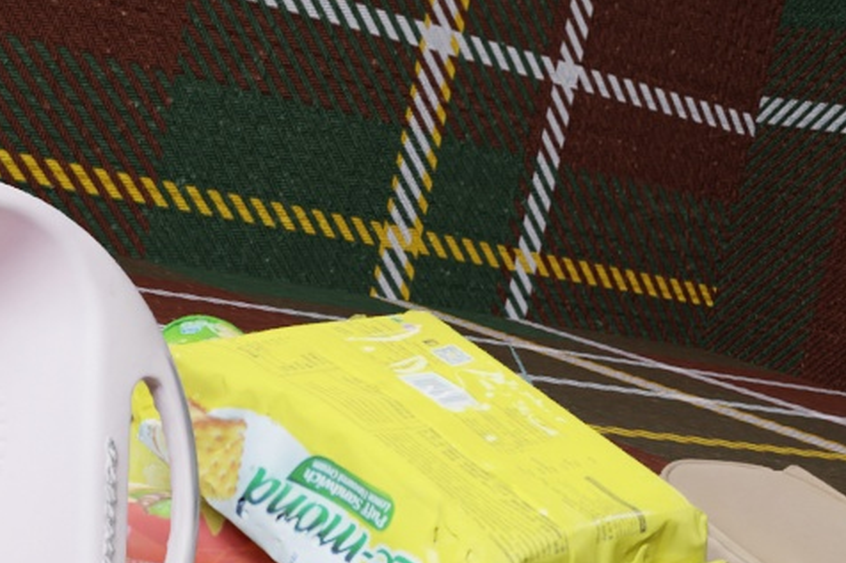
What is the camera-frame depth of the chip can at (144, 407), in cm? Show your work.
Edges: (216, 316), (132, 499)
Physical span across the view ≈ 10.8 cm
Apparent span = √((216 - 132)² + (499 - 316)²) = 201 px
Focal length ≈ 1630 px
Depth = focal length · physical span / apparent span = 1630 · 10.8 / 201 = 87.6 cm
